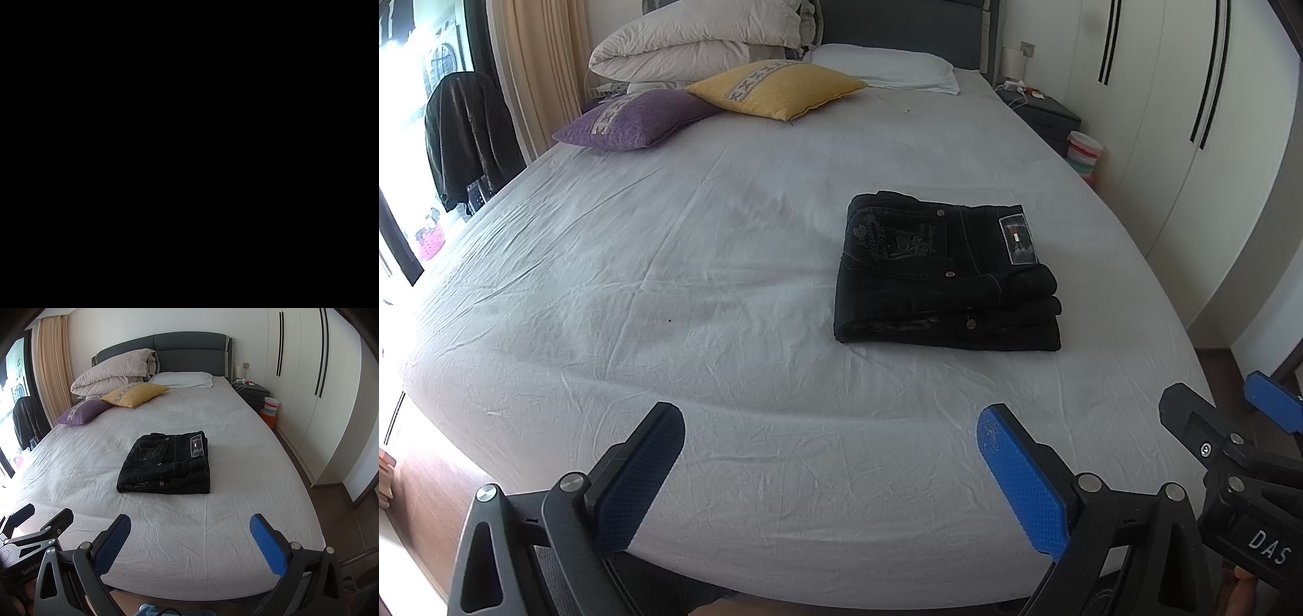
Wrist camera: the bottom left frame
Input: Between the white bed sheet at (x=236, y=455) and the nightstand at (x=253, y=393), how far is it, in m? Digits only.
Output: 1.529
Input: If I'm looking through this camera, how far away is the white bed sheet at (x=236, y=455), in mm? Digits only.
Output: 456
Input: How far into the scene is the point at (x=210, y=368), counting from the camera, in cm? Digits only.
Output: 148.0
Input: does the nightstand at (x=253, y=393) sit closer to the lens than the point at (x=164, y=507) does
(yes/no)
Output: No.
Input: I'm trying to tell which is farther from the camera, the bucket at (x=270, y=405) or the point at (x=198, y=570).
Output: bucket at (x=270, y=405)
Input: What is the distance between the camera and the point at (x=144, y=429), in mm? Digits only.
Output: 601
